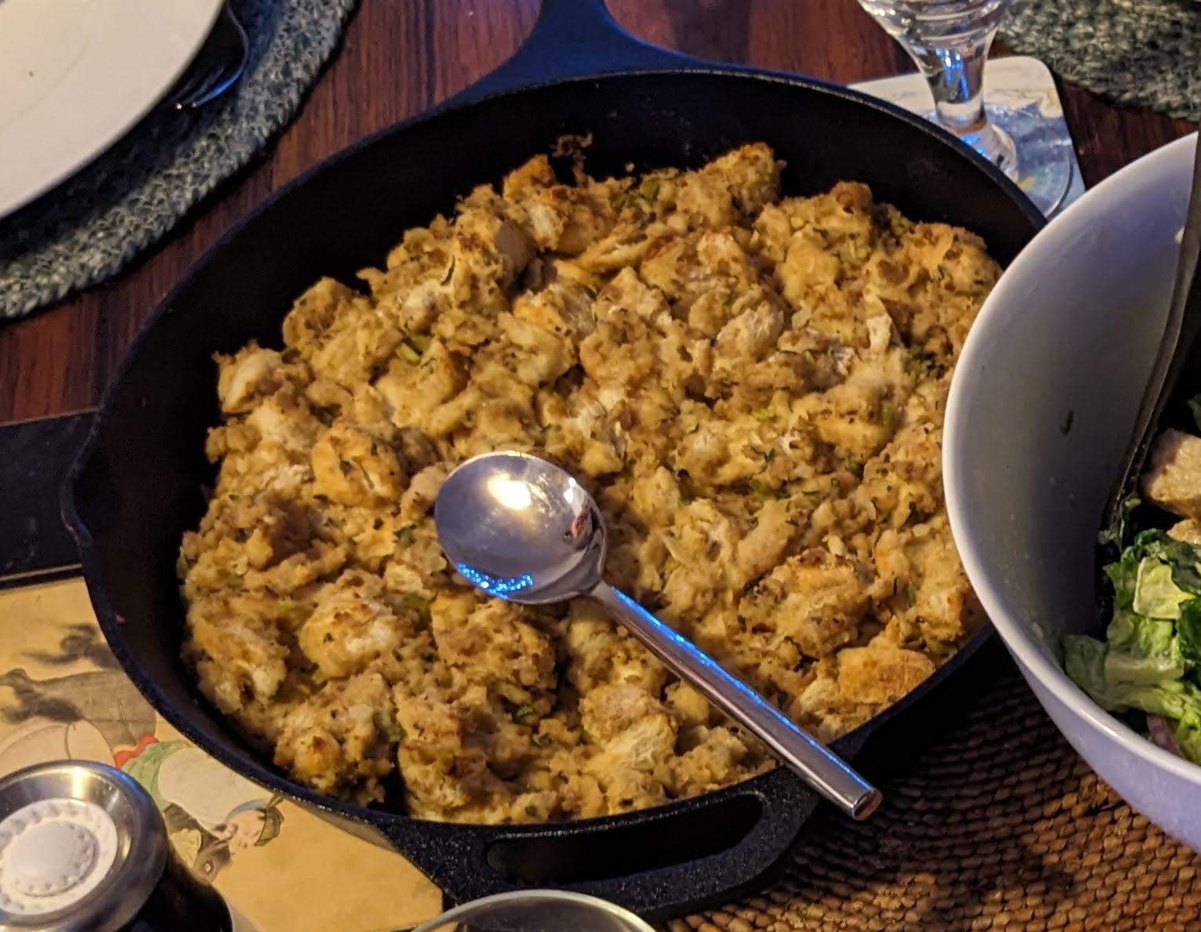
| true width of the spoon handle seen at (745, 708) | 1.0 cm |
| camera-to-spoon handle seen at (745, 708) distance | 58.1 cm |
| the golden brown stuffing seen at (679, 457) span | 30.1 cm |
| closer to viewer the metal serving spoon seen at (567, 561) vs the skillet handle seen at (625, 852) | the skillet handle |
